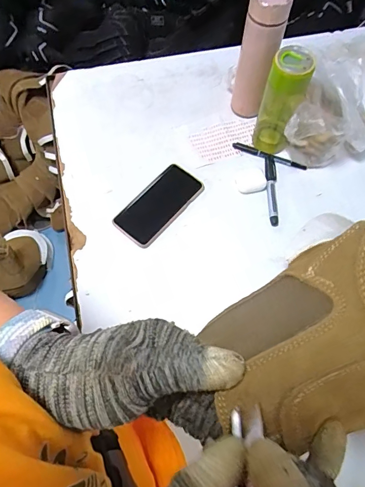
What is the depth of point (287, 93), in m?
0.635
